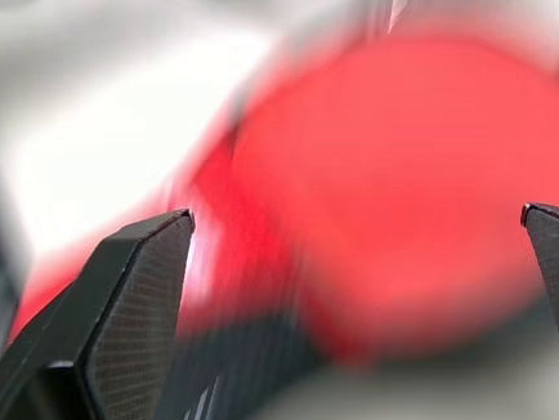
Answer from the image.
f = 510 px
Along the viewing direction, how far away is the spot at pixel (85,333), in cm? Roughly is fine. Looks like 6 centimetres.
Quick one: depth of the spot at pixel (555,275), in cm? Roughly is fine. Somewhere near 9 centimetres.
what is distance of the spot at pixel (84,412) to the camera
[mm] Somewhere near 63 millimetres.
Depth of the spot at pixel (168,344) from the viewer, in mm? Roughly 91 millimetres.
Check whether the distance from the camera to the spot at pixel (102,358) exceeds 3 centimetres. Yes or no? Yes
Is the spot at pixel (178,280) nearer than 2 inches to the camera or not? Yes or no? No
